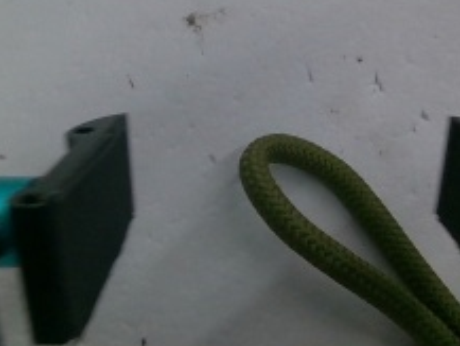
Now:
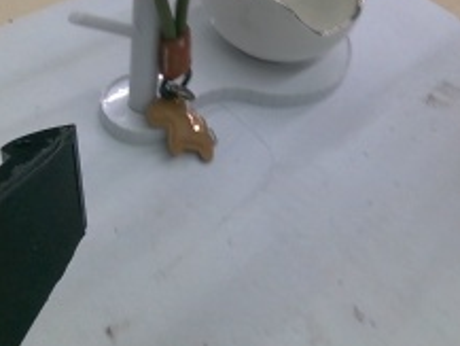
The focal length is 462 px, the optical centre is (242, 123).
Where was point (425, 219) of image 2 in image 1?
out of view
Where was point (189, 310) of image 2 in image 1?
[331, 4]
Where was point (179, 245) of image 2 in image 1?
out of view
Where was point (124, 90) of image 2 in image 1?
out of view
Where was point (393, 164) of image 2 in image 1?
out of view
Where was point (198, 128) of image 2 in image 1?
out of view
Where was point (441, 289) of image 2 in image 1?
out of view
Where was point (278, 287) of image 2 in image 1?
out of view
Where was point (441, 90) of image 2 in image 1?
out of view
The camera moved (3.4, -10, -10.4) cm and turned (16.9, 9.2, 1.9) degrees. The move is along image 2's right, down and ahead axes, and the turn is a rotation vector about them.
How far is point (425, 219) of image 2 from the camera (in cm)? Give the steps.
Same point in image 1: out of view, so can't triangulate
Depth ≈ 33.7 cm
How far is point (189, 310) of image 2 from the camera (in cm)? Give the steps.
Same point in image 1: (331, 4)
Lens distortion: small
Without the rotation = (331, 4) rotated by (-16.9, -9.2, -1.9) degrees = (252, 142)
Shift in y = 142 - 310 = -168 px
Pixels from centre = 142 - 123 = 19 px
Depth = (focal length × move down - pixels from centre × move ahead) / shift = (462 × (-10) - 19 × (-10.4)) / (-168) = (-4620 - (-197.6)) / (-168) = -4422.4 / (-168) = 26.3 cm
